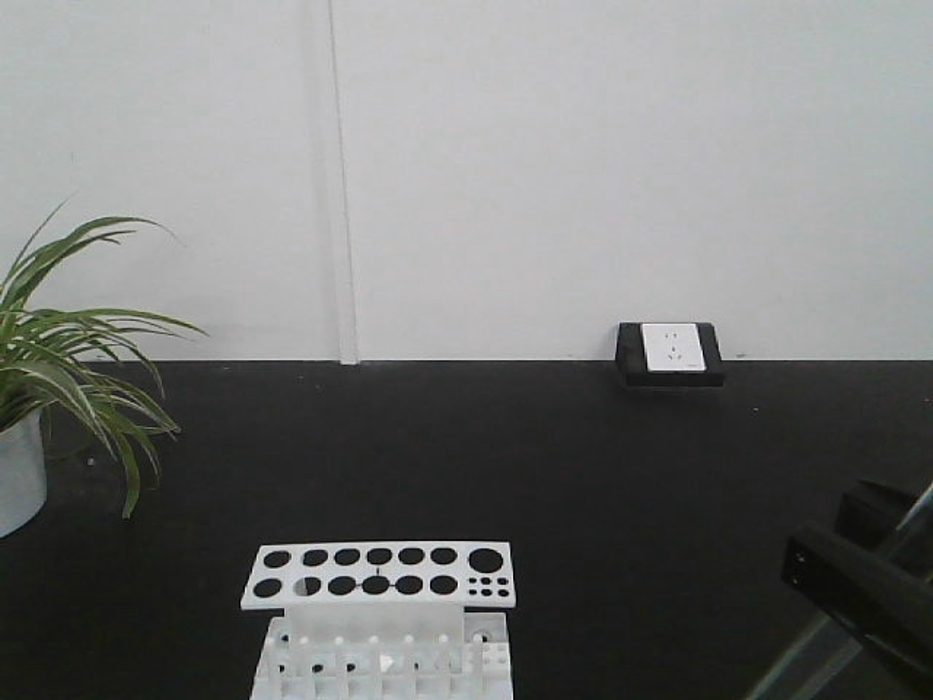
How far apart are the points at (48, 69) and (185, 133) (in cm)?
18.8
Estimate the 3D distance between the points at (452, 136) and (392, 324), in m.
0.30
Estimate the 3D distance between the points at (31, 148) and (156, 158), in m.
0.17
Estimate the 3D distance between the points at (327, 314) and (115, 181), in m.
0.36
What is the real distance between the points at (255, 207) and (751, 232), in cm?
73.1
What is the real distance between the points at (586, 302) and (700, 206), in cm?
21.4
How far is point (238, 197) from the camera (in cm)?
105.3
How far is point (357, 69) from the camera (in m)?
0.97
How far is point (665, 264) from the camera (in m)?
1.09
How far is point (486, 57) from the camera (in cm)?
96.7
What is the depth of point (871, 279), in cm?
109.3
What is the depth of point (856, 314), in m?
1.12
